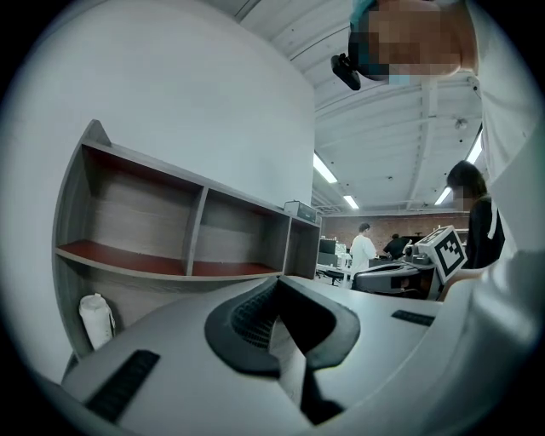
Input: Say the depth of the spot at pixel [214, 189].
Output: Its depth is about 28.6 centimetres.
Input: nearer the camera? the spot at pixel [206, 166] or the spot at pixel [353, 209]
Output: The spot at pixel [206, 166], I think.
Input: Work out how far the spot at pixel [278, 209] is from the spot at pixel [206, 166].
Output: About 28.7 centimetres apart.
